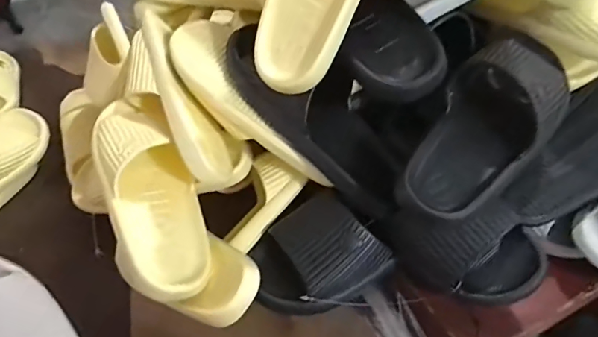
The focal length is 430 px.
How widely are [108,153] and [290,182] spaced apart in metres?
0.208

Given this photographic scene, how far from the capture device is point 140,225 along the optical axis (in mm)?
462

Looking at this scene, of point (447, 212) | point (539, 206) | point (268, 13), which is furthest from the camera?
point (539, 206)

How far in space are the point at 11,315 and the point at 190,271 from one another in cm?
15.7

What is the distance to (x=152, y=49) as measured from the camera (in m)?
0.512

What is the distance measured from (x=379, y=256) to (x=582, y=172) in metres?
0.251

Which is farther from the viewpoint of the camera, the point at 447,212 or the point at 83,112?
the point at 83,112

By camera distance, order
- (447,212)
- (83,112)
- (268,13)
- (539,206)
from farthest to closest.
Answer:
(83,112)
(539,206)
(268,13)
(447,212)

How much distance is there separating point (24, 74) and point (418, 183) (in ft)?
2.863

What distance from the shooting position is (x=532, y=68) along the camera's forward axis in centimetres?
43.4

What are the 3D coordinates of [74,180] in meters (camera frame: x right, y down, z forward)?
(-0.311, 0.016, 0.599)

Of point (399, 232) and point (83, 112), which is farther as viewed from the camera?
point (83, 112)

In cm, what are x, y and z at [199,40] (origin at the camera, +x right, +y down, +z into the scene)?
(-11.8, -15.2, 51.4)

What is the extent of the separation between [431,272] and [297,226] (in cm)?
15.3

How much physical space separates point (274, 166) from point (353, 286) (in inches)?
6.68

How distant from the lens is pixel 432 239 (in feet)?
1.386

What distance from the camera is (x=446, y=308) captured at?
463 mm

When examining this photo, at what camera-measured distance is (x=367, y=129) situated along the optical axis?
507mm

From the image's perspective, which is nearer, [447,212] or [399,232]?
[447,212]

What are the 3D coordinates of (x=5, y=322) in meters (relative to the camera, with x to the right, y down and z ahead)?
(-0.240, 0.126, 0.353)

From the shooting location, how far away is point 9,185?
646 mm

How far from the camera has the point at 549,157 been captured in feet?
1.635

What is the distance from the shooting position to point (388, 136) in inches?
19.58
